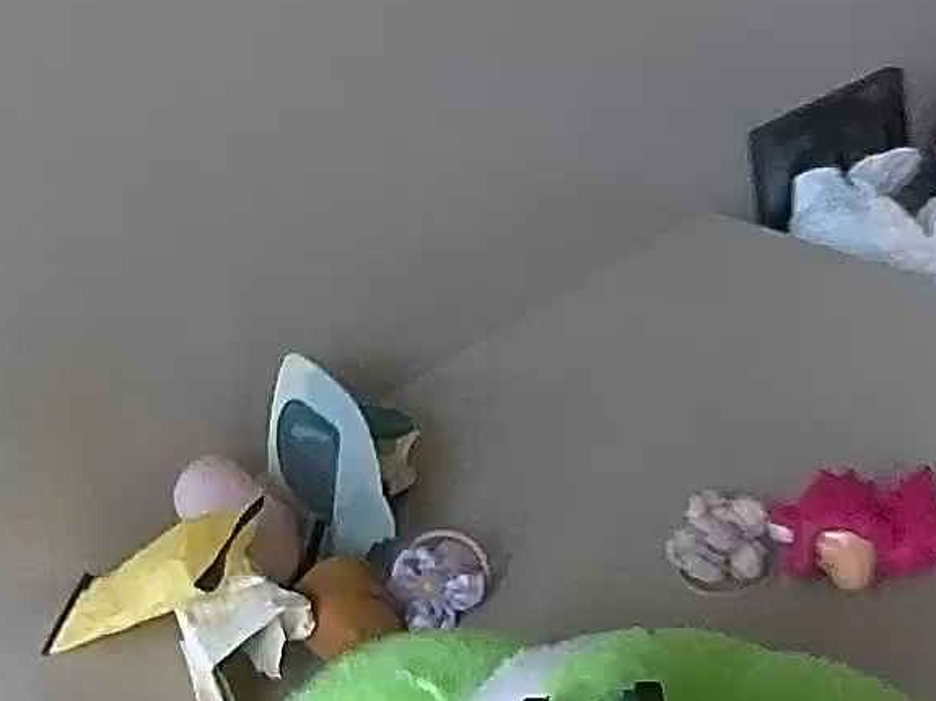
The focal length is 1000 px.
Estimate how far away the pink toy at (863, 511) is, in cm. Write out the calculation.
True size ≈ 3.8 cm
Edges: (854, 474), (880, 576)
Size in the image = sqrt((880 - 854)^2 + (576 - 474)^2) = 105 px
Distance = focal length * true size / size in the image = 1000 * 3.8 / 105 = 36.2 cm
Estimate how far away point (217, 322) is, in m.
0.441
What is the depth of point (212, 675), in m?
0.339
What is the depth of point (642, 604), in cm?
37.3
